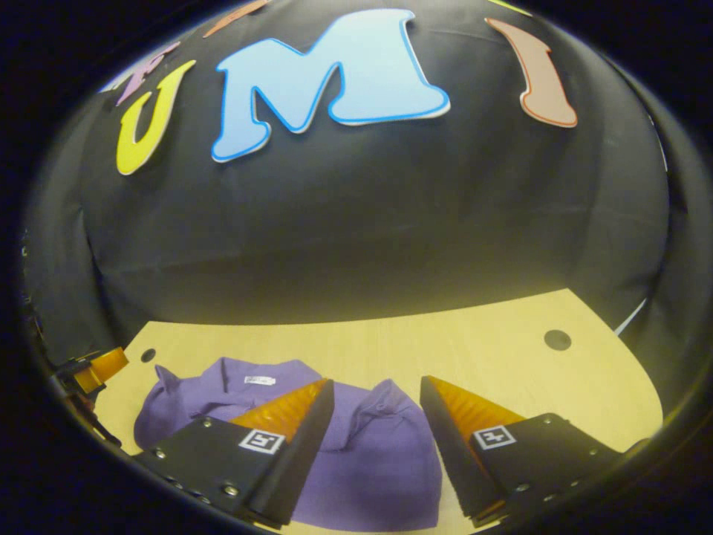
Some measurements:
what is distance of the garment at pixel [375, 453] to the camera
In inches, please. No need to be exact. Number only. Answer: 7
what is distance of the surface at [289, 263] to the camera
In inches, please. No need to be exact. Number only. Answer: 15
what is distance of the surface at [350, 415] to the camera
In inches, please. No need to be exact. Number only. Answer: 9
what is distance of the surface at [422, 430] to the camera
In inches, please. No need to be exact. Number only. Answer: 8
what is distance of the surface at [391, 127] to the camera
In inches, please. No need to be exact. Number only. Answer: 10
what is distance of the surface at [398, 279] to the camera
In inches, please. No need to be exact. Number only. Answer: 15
